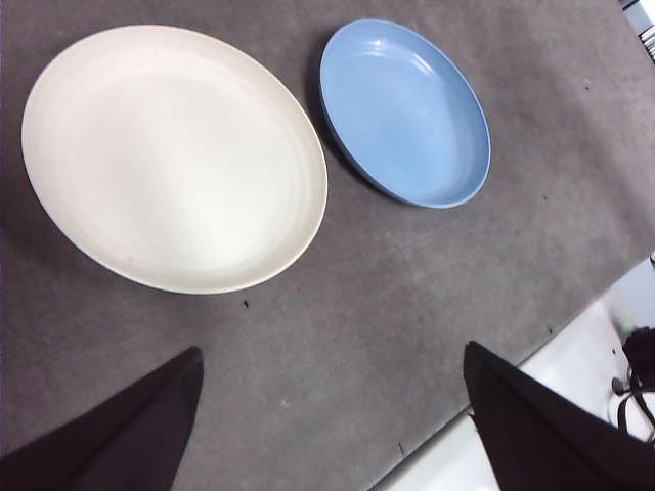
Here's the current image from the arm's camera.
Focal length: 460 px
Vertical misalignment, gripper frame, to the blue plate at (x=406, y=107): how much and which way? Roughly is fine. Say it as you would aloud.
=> Up four centimetres.
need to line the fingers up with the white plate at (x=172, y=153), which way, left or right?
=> Left.
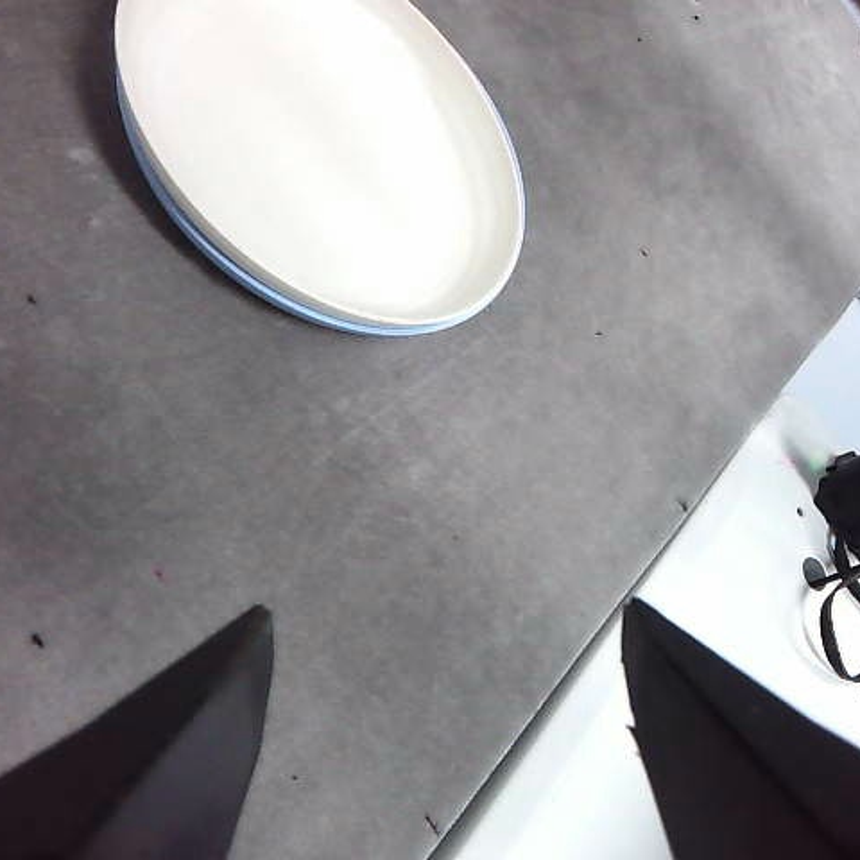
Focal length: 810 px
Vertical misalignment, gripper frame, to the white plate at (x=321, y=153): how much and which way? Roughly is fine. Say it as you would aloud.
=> Up six centimetres.
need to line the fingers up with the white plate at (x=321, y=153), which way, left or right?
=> Left.
